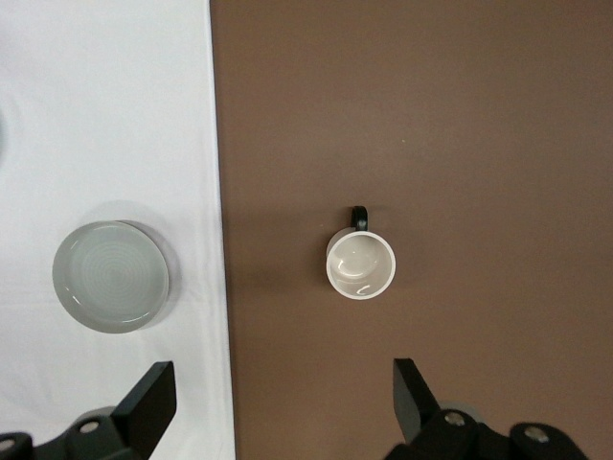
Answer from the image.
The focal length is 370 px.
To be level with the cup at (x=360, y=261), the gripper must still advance 16.5in.
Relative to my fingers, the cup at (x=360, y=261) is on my right.
